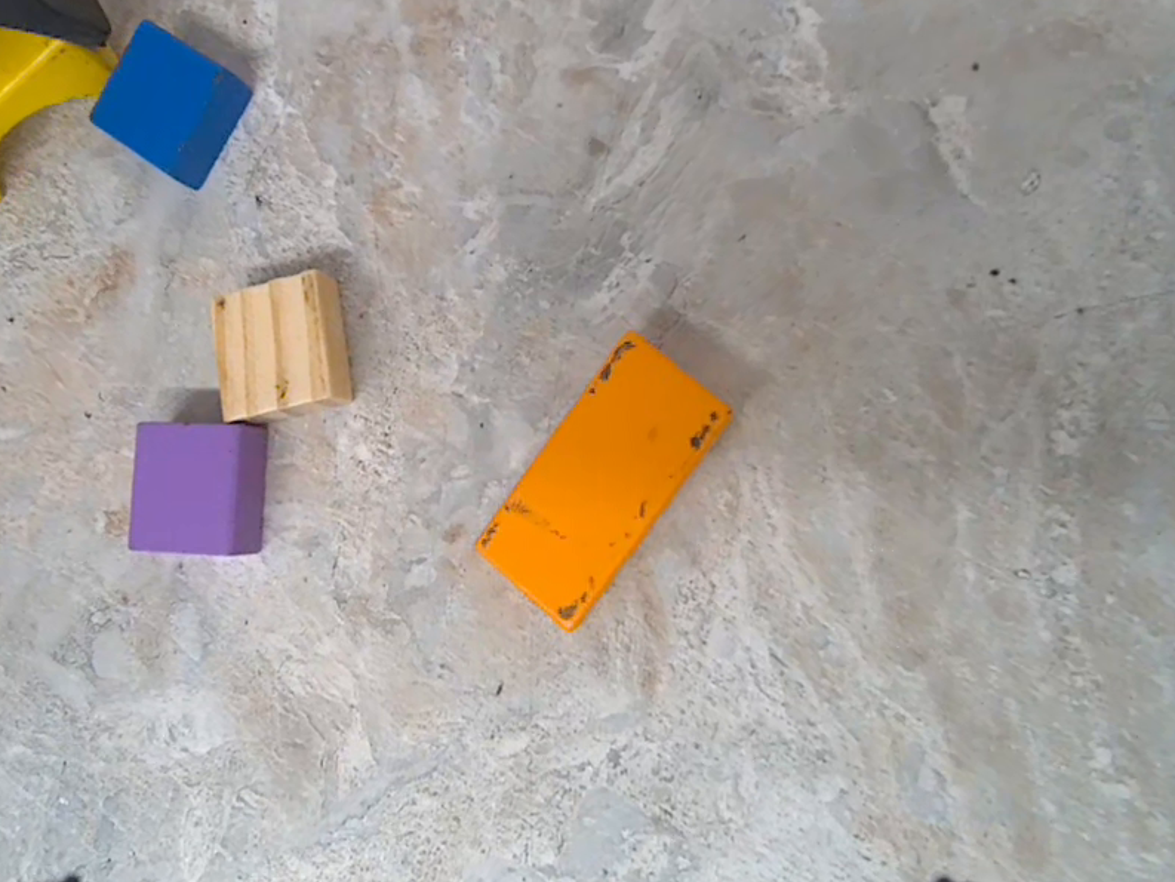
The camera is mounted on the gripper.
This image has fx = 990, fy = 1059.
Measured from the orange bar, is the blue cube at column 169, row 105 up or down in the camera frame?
up
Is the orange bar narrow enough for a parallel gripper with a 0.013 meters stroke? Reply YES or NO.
NO
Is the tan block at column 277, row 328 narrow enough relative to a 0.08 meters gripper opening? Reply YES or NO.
YES
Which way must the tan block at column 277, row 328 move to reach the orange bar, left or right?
right
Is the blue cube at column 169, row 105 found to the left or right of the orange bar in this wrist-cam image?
left
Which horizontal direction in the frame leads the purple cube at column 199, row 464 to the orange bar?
right
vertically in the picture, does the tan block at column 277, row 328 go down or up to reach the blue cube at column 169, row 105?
up
